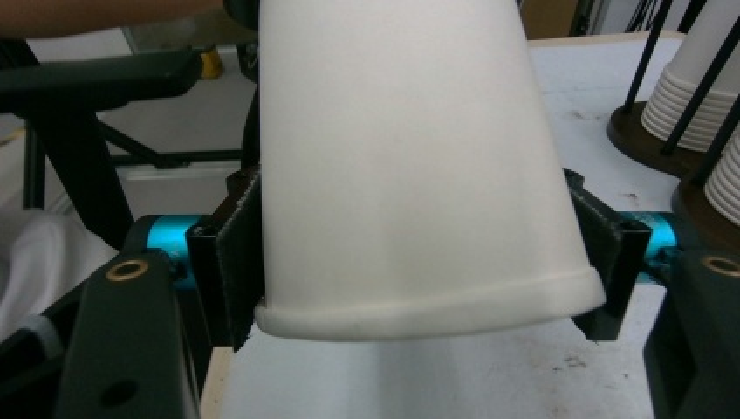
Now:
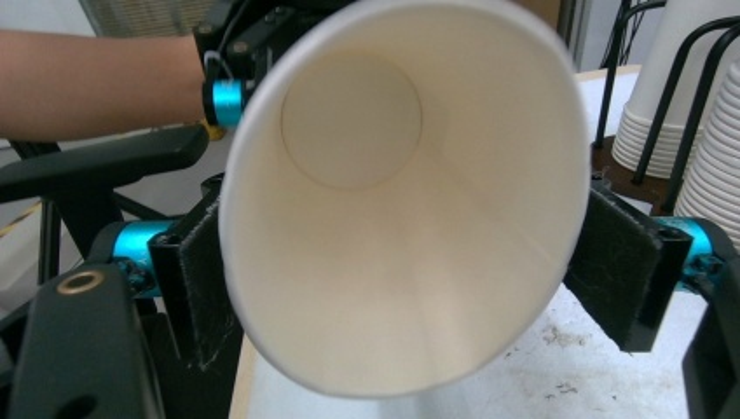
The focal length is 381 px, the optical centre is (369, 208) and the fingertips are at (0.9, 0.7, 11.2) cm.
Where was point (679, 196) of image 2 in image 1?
[713, 171]
